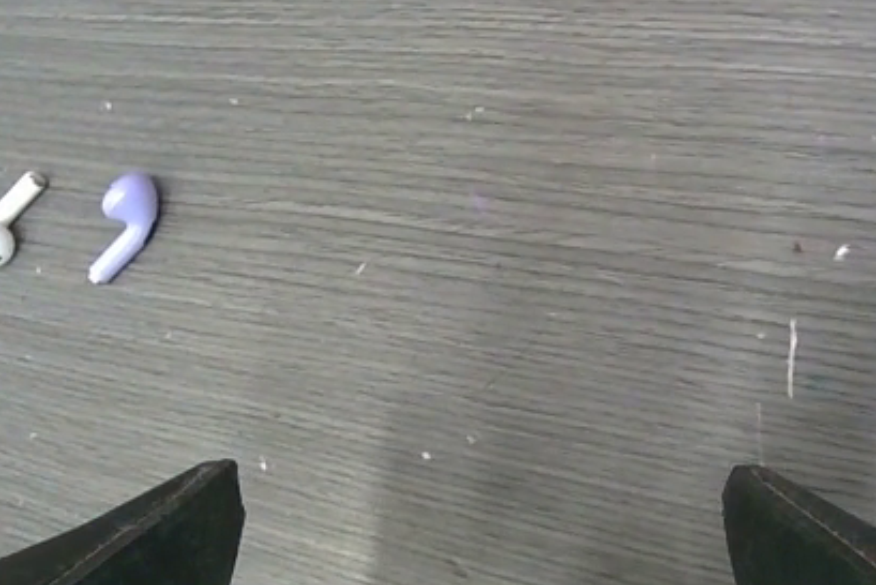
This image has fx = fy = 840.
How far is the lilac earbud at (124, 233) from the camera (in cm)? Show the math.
Actual size ≈ 2.9 cm
Endpoints: (117, 274), (137, 171)
Size in the image = sqrt((137 - 117)^2 + (274 - 171)^2) = 105 px
Distance = focal length * actual size / size in the image = 840 * 2.9 / 105 = 23.2 cm
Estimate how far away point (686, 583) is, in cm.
17.9
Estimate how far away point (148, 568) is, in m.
0.113
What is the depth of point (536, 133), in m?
0.204
